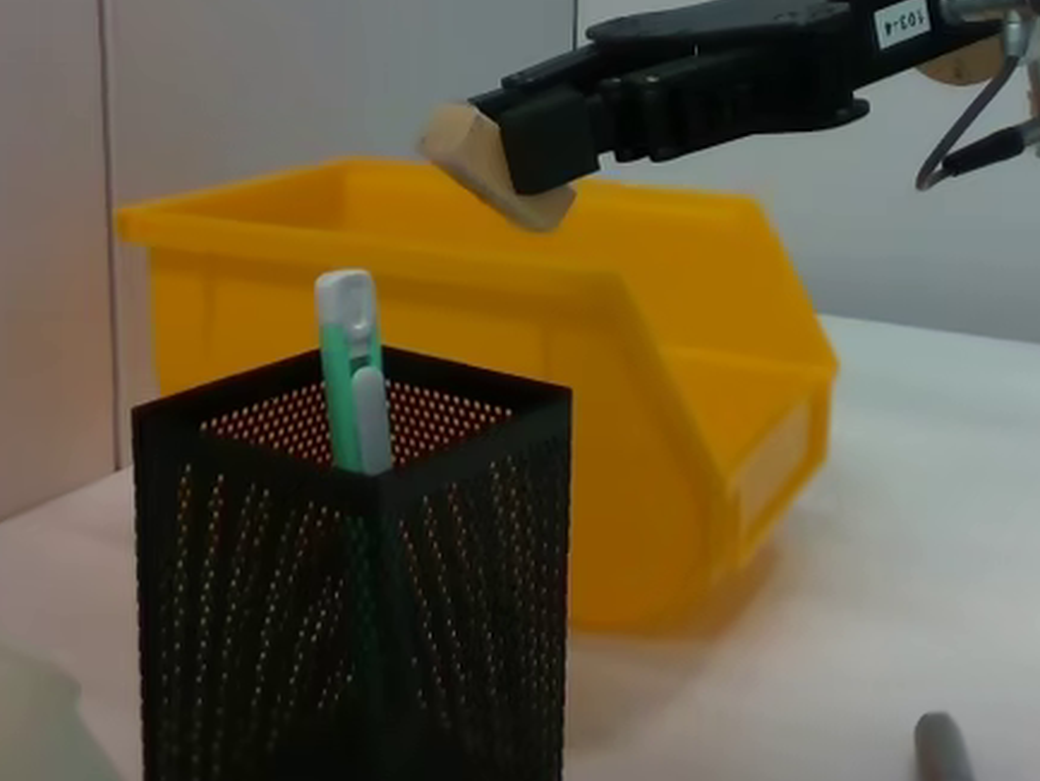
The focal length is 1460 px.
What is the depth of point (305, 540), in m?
0.300
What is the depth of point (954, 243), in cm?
90.5
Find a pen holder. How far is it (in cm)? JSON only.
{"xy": [363, 628], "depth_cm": 30.0}
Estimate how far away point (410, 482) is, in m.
0.296
